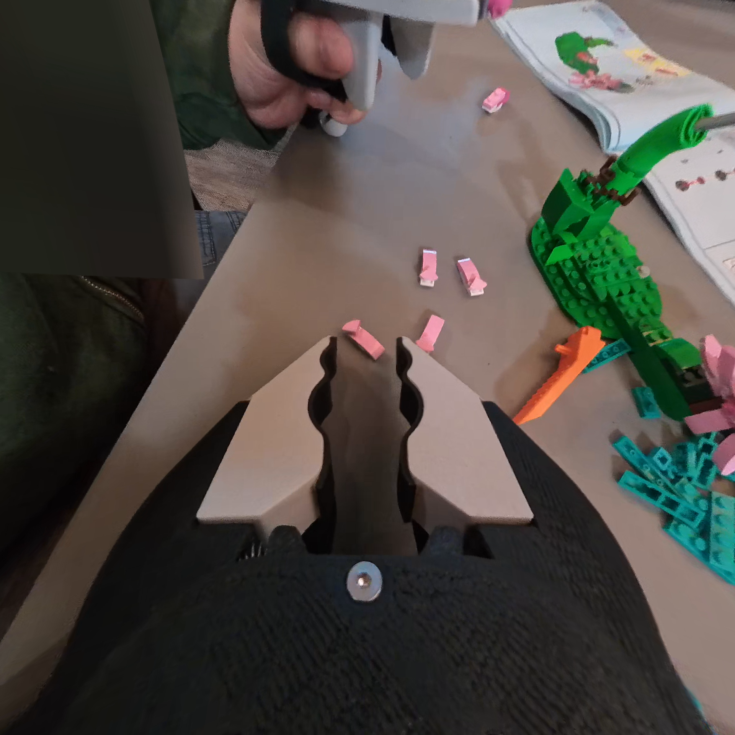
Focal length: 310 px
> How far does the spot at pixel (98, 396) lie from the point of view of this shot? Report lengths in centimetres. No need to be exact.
19
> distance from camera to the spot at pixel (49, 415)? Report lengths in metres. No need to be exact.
0.16
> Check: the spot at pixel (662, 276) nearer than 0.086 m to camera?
no
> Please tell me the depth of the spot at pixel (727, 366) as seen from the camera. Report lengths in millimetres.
106
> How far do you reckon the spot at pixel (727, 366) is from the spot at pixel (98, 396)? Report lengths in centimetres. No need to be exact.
30
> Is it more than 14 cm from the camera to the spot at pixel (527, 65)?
yes
